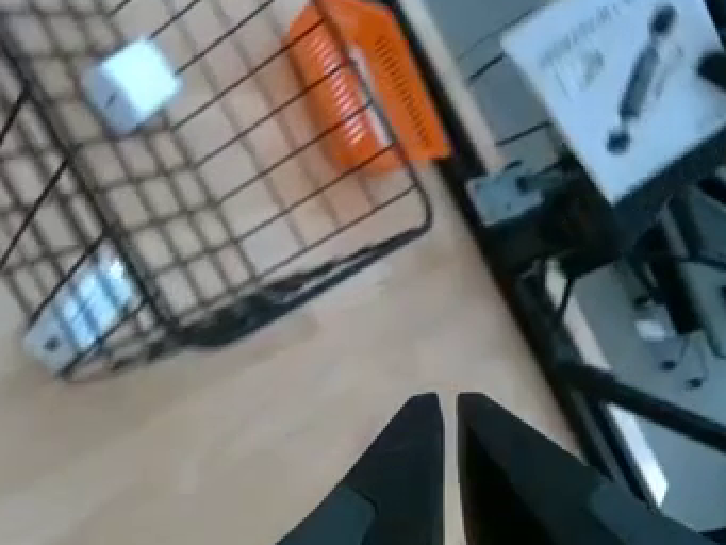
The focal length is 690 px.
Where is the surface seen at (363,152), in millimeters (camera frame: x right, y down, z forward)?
(0, -97, 561)

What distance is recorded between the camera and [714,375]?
13.074ft

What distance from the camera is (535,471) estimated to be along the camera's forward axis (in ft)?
0.25

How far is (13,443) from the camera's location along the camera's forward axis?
1.002 ft

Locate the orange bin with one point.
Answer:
(369, 79)

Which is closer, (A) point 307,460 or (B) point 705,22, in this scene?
(B) point 705,22

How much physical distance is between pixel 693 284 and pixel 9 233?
3.385ft

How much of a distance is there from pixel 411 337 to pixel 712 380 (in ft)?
12.97

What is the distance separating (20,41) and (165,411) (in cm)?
22.6

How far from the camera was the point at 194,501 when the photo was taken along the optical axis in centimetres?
35.9

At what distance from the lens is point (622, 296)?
139.29 inches

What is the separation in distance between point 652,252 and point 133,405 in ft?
3.22

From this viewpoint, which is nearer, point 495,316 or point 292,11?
point 292,11

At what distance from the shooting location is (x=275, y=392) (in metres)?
0.43

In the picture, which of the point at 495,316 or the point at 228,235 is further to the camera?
the point at 495,316

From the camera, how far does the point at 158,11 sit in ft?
1.62

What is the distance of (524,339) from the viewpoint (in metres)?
0.72

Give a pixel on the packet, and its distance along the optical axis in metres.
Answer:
(631, 62), 0.320 metres

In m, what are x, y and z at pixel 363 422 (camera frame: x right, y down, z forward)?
(0.000, 0.105, 0.480)
